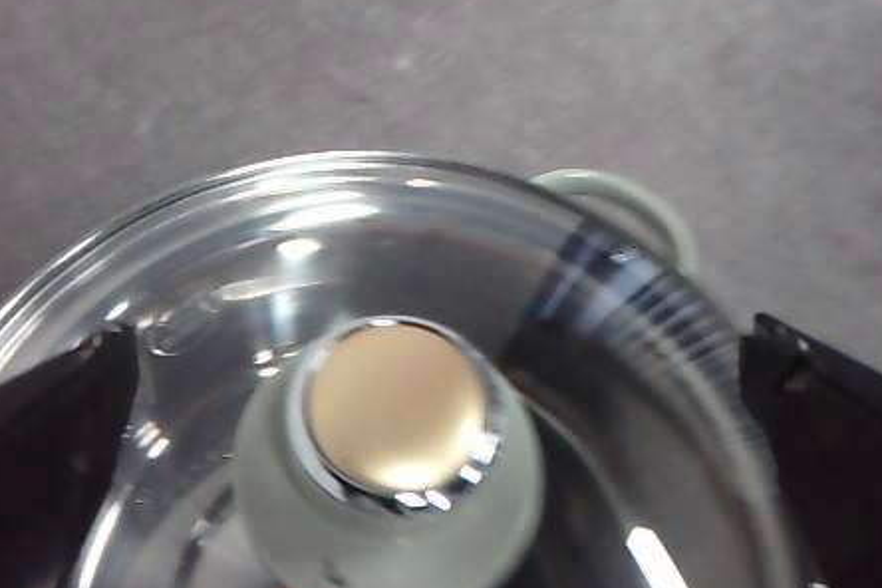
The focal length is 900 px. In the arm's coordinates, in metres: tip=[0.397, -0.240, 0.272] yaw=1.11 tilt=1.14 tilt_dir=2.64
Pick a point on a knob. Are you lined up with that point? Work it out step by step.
Knob: pixel (400, 451)
Spot straight below the gripper: (416, 566)
Error right in the image ≈ -0.005 m
Error up in the image ≈ 0.017 m
Image right, in the arm's axes = (cos(yaw), sin(yaw)) = (cos(1.11), sin(1.11)) = (0.445, 0.896)
Image up, in the arm's axes = (-sin(yaw), cos(yaw)) = (-0.896, 0.445)
Move = error right × image right + error up × image up = -0.005 × (0.445, 0.896) + 0.017 × (-0.896, 0.445) = (-0.017, 0.003) m
New position = tip + move = (0.397, -0.240) + (-0.017, 0.003) = (0.380, -0.237) m
Length of the move = √((-0.017)² + 0.003²) = 0.017 m
Lined up (within 0.02 m)? 0.017 < 0.02, so yes
